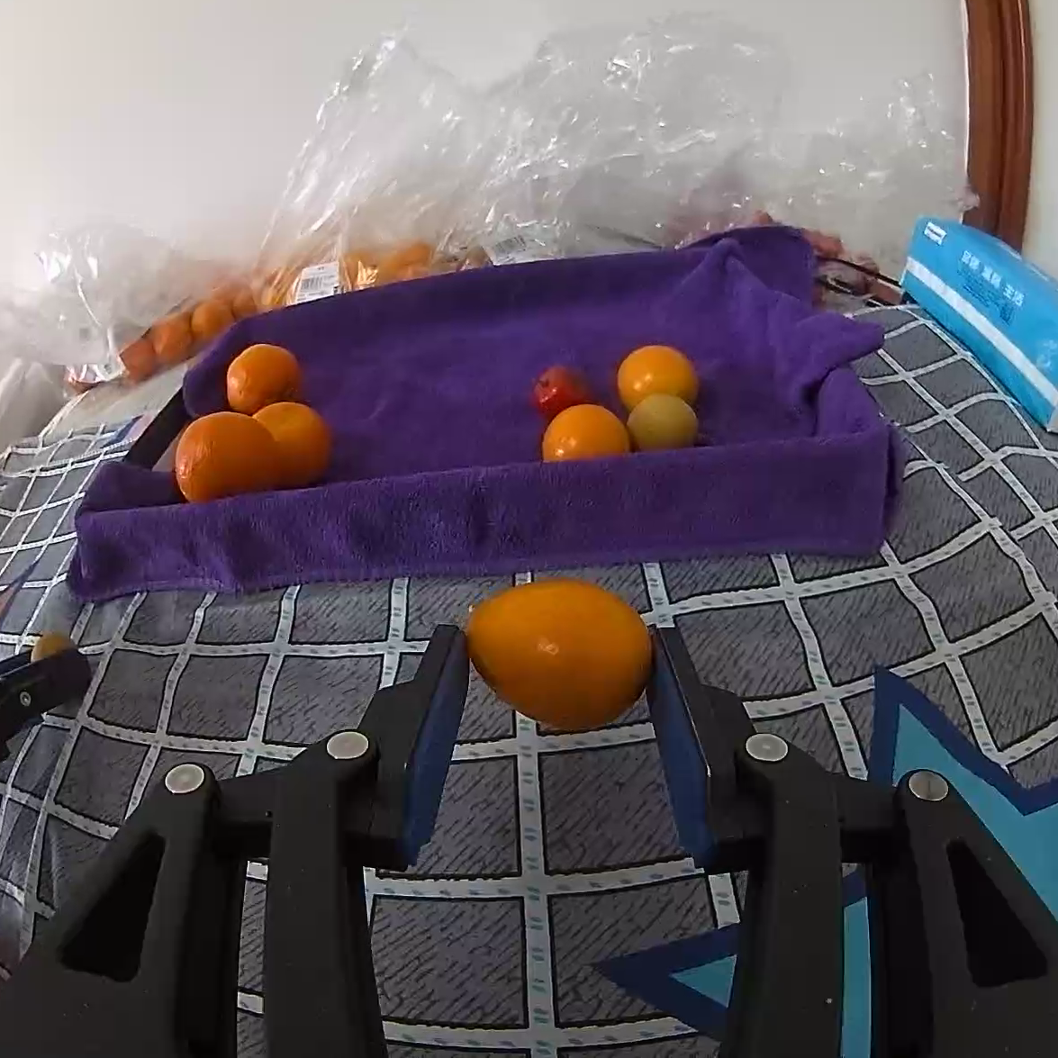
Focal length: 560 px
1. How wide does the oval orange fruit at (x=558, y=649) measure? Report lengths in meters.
0.037
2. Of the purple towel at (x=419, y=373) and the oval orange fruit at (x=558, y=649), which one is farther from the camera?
purple towel
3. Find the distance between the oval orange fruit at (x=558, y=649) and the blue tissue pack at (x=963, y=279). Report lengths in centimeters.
31.2
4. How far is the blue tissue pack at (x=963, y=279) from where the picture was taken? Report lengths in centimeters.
23.7
